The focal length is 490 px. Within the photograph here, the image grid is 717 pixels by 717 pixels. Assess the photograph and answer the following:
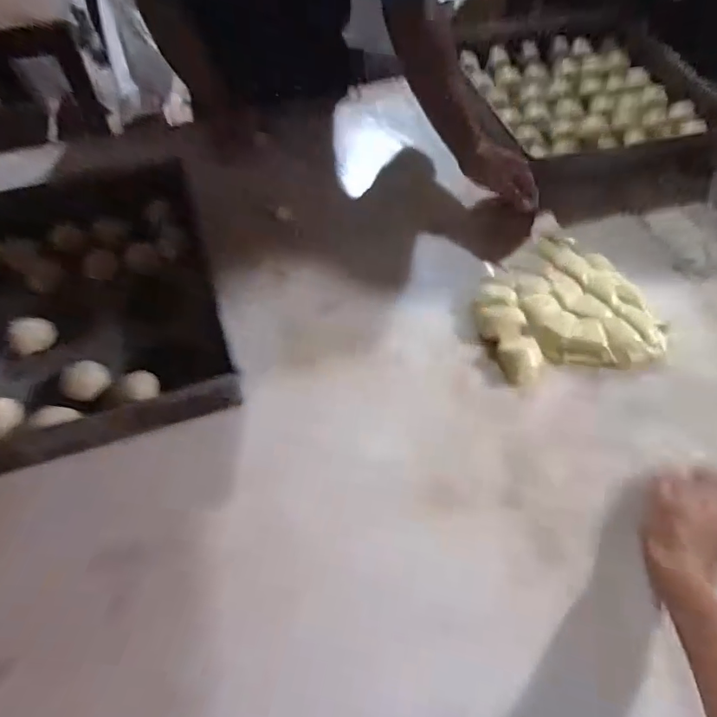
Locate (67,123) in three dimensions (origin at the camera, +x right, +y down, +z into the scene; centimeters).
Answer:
(-96.9, -78.4, 163.5)

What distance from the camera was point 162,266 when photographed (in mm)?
683

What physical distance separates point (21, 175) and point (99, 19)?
1522mm

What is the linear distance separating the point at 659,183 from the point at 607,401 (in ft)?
1.444

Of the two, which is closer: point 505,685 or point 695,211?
point 505,685

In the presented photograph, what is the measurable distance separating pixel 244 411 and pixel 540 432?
343mm

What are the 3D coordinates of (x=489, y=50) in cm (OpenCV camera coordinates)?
(25.9, -60.9, 96.9)

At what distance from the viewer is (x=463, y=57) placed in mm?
935

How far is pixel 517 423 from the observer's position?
0.574 meters

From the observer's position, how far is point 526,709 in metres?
0.419

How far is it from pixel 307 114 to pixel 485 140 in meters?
0.540

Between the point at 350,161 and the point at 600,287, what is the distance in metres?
0.454

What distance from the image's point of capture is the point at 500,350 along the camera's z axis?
1.986ft

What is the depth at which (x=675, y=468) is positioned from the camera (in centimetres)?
51.9

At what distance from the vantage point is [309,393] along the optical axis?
0.600 metres

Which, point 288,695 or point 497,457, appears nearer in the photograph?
point 288,695

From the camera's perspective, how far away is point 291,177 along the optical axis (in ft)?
3.721

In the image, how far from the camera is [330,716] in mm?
427

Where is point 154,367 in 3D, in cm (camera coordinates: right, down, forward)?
(-28.4, 1.3, 68.3)

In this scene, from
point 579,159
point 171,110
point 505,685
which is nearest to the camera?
point 505,685

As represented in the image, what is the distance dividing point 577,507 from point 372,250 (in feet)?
1.954

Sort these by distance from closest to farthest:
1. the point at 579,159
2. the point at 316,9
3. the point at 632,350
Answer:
the point at 632,350, the point at 579,159, the point at 316,9
